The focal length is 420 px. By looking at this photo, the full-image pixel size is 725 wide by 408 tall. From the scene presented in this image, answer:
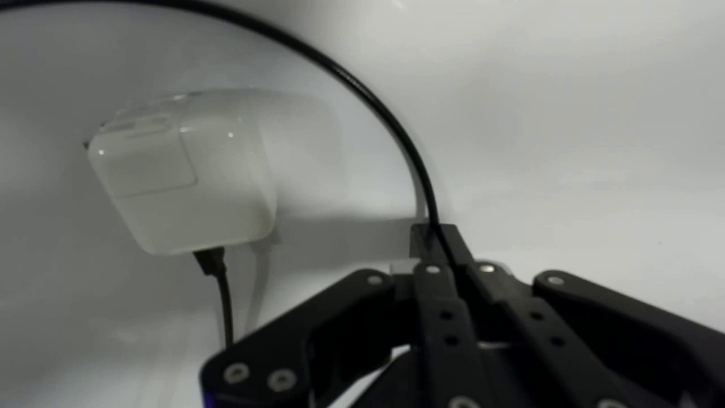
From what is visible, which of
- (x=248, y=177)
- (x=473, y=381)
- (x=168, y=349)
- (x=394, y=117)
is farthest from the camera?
(x=168, y=349)

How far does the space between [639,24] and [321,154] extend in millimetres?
122

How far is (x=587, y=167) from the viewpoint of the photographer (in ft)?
0.58

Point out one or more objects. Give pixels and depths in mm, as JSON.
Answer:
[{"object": "white adapter", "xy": [187, 187], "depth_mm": 125}]

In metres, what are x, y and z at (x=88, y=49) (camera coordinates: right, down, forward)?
(-0.085, -0.048, 0.130)

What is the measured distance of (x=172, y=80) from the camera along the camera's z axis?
5.45 inches

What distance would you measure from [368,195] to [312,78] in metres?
0.05

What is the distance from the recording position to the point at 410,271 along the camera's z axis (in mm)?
137

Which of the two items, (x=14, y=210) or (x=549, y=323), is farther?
(x=14, y=210)

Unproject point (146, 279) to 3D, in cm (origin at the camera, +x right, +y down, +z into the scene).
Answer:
(-9.4, 3.3, 18.3)

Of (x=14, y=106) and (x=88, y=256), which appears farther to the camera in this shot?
(x=88, y=256)

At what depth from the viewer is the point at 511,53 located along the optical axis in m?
0.15

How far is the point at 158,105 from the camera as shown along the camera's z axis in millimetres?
133

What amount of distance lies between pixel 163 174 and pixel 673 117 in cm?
19.3

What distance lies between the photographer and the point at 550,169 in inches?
6.93

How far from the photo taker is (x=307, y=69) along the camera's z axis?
14.2cm

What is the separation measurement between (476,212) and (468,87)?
5.8 centimetres

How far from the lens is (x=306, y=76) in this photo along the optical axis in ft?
0.47
